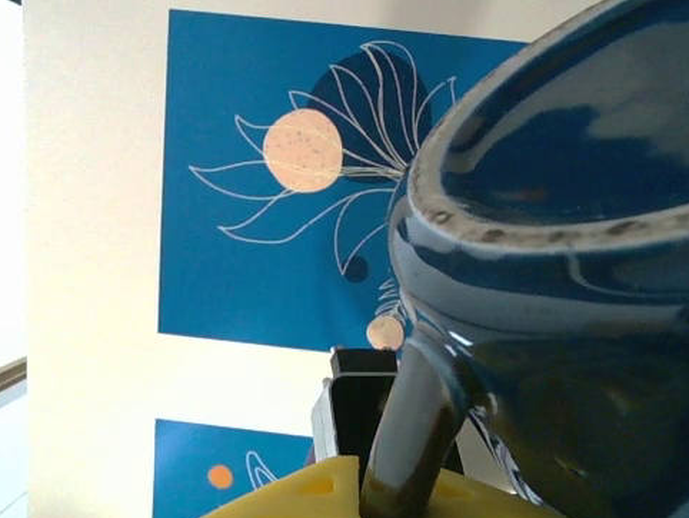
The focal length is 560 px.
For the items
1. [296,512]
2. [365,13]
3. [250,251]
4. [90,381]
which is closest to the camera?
[296,512]

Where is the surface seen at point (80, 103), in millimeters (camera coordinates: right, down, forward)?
(-336, -197, 745)

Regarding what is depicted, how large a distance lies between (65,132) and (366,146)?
392mm

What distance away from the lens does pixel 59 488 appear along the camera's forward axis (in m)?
0.824

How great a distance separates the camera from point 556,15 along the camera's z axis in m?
0.663

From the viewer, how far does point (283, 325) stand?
75.0 cm

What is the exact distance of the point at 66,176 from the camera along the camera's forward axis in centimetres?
76.1

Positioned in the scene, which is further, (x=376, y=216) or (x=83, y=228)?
(x=83, y=228)

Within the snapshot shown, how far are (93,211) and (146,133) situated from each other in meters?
0.126

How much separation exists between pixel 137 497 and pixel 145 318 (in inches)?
10.54

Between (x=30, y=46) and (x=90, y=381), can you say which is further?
(x=90, y=381)

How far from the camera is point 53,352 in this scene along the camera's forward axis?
79.6 centimetres

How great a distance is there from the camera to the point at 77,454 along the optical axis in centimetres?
81.2

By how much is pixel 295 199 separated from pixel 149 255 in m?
0.210

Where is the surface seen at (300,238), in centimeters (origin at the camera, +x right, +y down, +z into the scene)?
(-5.5, -2.6, 73.2)

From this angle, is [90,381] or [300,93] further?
[90,381]

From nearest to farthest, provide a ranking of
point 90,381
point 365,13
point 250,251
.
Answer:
point 365,13
point 250,251
point 90,381

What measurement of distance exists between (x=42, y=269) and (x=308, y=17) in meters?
0.484

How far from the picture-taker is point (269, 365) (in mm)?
760

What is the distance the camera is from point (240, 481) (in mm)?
789

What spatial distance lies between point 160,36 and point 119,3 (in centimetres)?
6.4

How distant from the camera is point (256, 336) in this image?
0.757 metres

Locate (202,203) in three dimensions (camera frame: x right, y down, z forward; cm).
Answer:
(-18.2, -7.0, 74.2)
